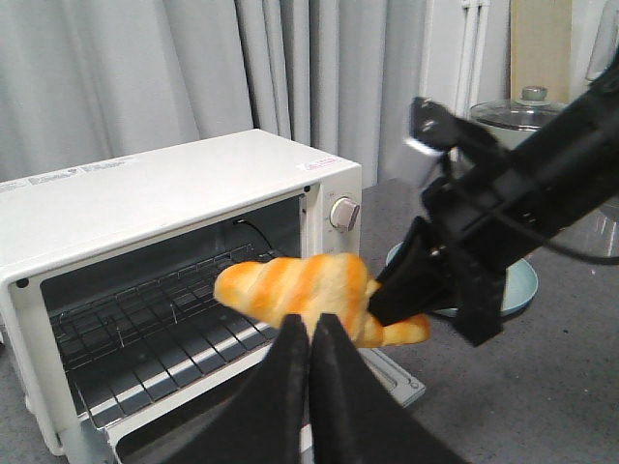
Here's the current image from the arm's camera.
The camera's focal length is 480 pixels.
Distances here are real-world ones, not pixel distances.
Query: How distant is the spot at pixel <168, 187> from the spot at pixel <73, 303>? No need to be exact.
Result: approximately 189 mm
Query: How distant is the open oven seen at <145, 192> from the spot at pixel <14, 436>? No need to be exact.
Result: approximately 255 mm
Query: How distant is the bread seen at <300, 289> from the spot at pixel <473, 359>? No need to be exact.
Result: approximately 317 mm
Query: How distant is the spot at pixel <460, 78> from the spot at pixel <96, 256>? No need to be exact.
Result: approximately 890 mm
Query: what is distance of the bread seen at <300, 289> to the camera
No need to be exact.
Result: approximately 307 mm
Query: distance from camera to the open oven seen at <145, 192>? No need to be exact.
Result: approximately 448 mm
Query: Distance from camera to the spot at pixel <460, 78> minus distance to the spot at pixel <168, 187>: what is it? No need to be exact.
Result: approximately 574 mm
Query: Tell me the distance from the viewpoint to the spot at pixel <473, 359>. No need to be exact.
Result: approximately 535 mm
